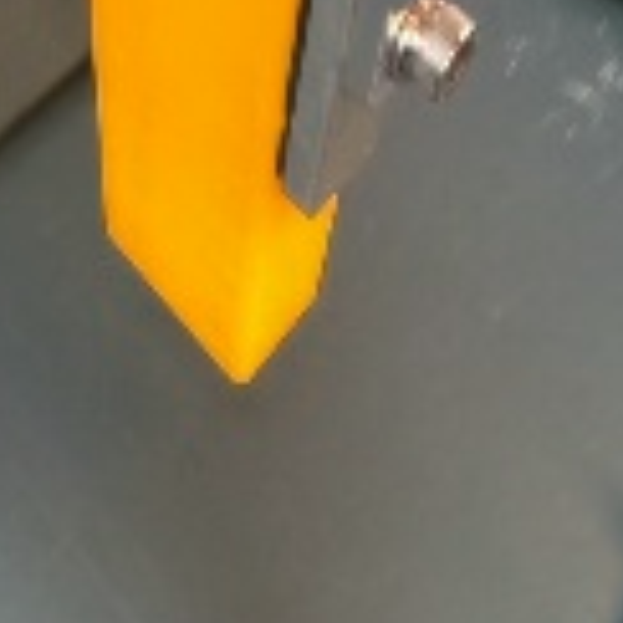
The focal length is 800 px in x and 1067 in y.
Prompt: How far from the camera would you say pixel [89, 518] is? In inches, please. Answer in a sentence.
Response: The distance between the lens and pixel [89, 518] is 8.4 inches.

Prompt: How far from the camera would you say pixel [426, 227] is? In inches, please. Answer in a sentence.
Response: The distance between the lens and pixel [426, 227] is 10.7 inches.

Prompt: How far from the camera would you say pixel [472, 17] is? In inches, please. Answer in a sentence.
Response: The distance between the lens and pixel [472, 17] is 12.3 inches.

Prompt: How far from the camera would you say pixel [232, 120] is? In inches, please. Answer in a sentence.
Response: The distance between the lens and pixel [232, 120] is 5.3 inches.

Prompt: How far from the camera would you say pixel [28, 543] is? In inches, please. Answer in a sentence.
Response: The distance between the lens and pixel [28, 543] is 8.2 inches.

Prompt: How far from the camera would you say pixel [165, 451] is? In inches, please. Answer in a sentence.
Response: The distance between the lens and pixel [165, 451] is 8.9 inches.

